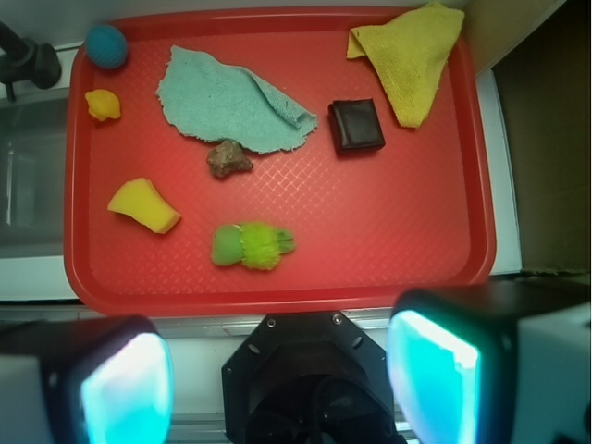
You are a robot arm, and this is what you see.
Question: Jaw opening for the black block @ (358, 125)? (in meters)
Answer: around 0.044m

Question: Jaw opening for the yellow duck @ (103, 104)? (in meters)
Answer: around 0.029m

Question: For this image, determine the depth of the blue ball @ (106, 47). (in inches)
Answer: around 10.8in

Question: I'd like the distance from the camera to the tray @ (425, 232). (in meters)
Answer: around 0.297m

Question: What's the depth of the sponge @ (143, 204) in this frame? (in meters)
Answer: around 0.272m

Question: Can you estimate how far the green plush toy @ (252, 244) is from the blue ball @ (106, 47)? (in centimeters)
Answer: around 23.4cm

